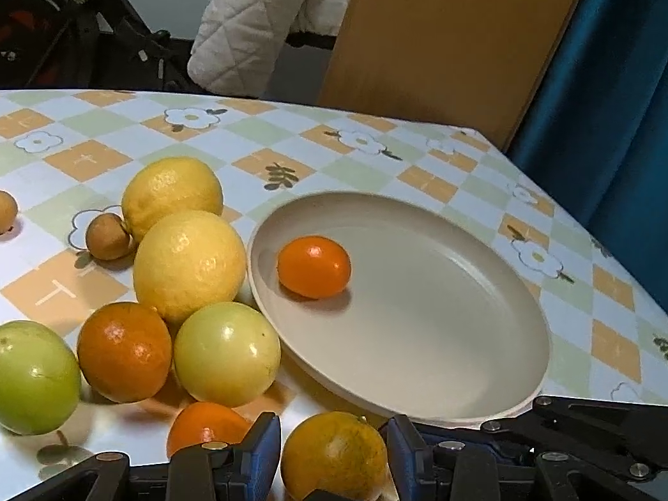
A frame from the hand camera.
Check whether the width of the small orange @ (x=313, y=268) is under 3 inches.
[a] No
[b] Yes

b

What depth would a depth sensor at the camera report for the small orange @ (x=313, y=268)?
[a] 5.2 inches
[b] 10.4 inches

b

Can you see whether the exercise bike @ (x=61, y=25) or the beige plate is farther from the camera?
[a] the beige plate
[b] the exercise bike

b

